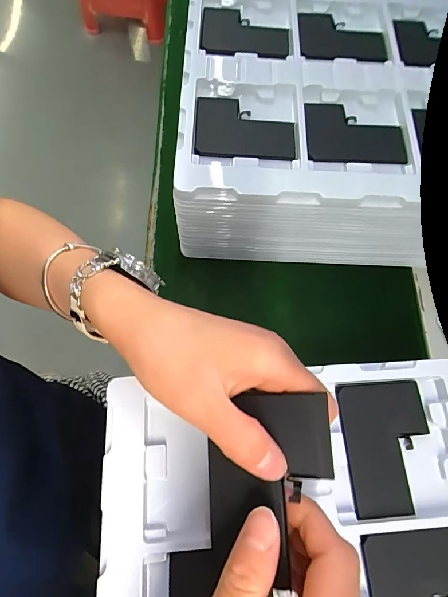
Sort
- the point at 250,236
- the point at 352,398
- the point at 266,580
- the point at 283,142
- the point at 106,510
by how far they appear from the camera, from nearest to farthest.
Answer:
the point at 266,580
the point at 106,510
the point at 352,398
the point at 283,142
the point at 250,236

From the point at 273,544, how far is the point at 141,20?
207.1cm

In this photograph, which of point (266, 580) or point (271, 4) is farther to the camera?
point (271, 4)

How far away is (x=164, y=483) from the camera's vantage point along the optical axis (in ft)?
0.839

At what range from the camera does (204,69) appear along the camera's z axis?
339 mm

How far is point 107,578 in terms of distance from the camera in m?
0.222

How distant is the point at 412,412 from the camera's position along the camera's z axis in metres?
0.274

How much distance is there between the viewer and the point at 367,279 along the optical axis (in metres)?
0.419

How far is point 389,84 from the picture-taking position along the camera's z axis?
13.46 inches

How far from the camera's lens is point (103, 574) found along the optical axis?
0.223 m

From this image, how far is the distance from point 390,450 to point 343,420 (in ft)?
0.129

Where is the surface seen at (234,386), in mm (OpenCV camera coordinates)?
(5, 45, 180)

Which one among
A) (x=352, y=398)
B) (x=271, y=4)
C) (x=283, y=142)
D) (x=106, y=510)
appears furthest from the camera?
(x=271, y=4)

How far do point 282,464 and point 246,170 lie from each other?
23.2 centimetres

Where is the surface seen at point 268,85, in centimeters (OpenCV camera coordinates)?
(4.2, -20.1, 33.5)

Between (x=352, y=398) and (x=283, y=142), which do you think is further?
(x=283, y=142)

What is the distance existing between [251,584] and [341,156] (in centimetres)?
31.2

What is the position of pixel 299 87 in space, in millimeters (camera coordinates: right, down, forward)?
(71, -199, 335)

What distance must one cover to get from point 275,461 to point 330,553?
0.137 ft

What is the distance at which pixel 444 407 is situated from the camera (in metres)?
0.271

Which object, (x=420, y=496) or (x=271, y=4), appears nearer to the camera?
(x=420, y=496)

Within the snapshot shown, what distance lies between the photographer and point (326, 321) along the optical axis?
1.512 ft

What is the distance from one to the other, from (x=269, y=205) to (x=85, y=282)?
164 millimetres
